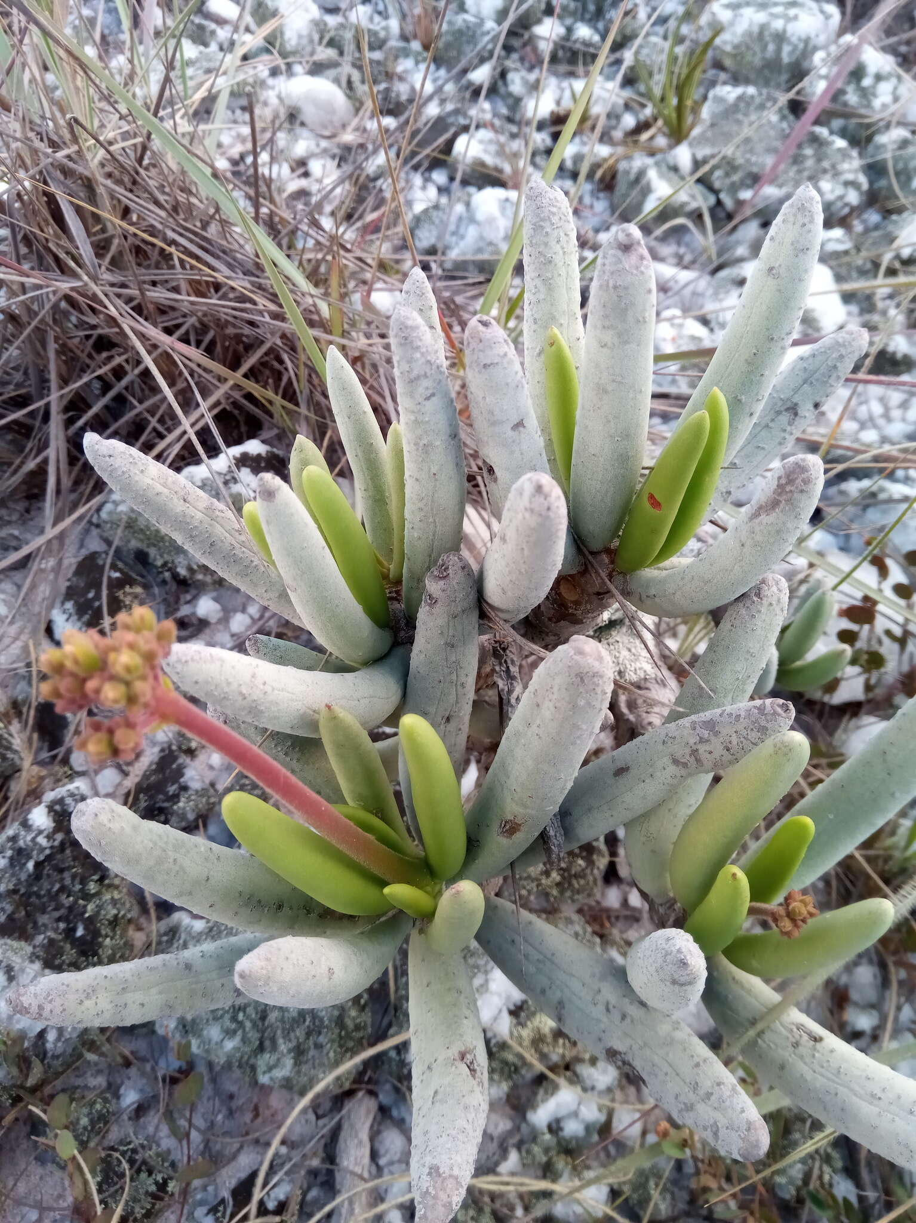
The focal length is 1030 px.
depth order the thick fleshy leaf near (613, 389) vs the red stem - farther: The thick fleshy leaf
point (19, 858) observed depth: 15.2 inches
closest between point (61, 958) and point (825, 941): Point (825, 941)
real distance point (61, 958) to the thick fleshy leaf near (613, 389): 11.1 inches
